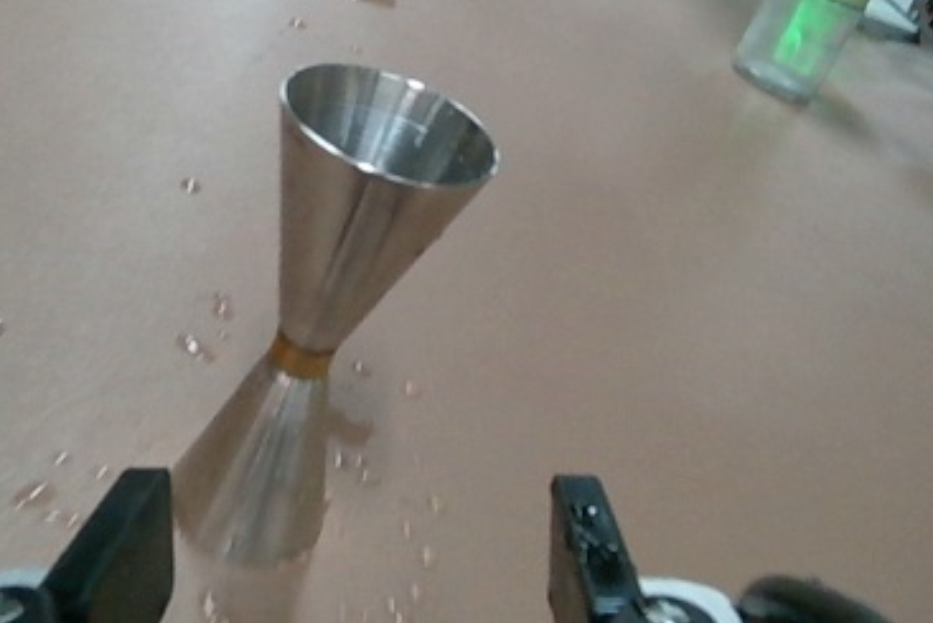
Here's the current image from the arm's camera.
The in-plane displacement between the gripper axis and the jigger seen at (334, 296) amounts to 0.8 centimetres left and 3.3 centimetres up.
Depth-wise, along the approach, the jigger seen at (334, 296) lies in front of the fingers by 4.9 centimetres.
